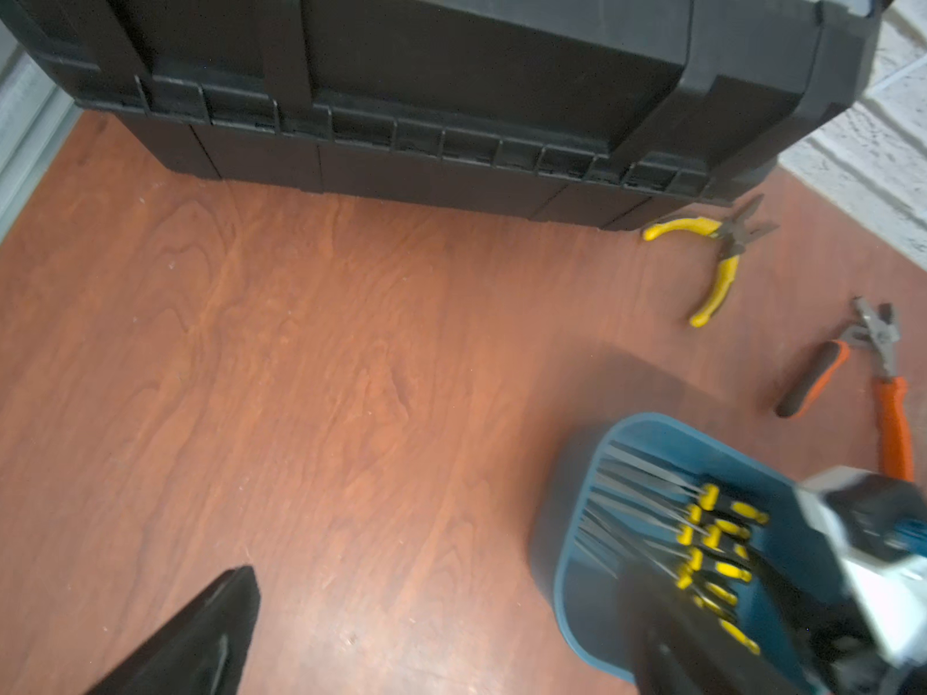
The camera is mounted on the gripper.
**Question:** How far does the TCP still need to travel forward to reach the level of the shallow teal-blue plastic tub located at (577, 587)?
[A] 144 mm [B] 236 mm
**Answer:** A

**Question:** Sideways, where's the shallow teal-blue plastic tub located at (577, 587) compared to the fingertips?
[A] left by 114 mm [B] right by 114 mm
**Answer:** B

